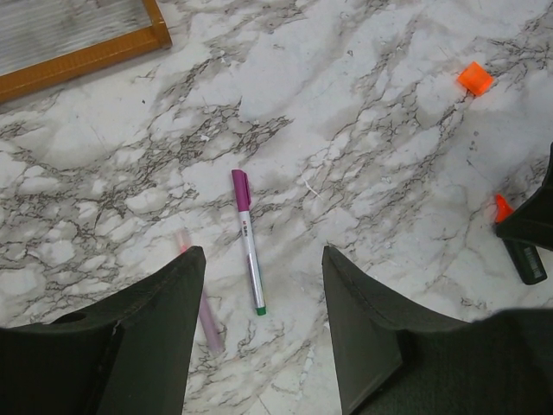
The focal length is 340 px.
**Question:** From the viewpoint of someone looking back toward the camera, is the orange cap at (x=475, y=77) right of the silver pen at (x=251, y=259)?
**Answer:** No

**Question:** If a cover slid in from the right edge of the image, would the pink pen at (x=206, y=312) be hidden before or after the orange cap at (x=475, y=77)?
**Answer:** After

